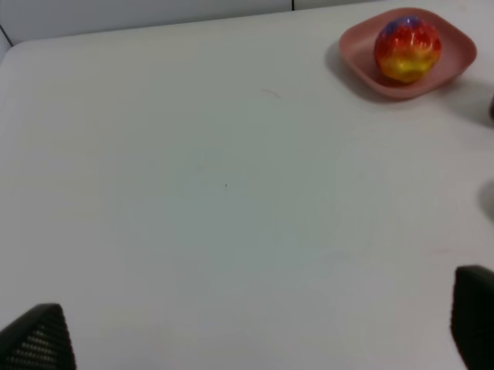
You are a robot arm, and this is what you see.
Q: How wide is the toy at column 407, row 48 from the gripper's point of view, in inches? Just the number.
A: 3
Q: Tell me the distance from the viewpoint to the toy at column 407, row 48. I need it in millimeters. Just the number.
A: 494
